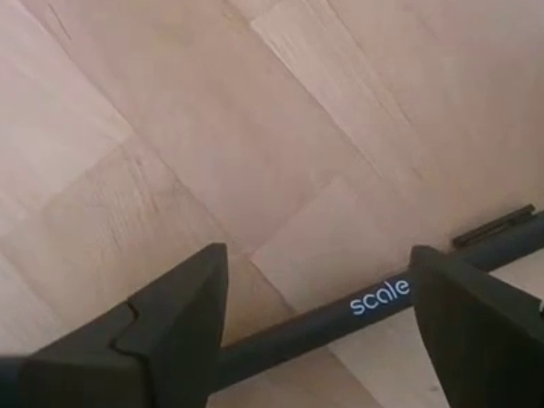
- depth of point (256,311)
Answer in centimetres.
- 12.7 cm
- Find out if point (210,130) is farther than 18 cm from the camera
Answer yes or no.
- no
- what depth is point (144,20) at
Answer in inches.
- 5.2 in
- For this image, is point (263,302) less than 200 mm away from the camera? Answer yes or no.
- yes
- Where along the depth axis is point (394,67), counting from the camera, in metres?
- 0.143 m
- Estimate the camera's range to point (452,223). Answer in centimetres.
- 13.9 cm
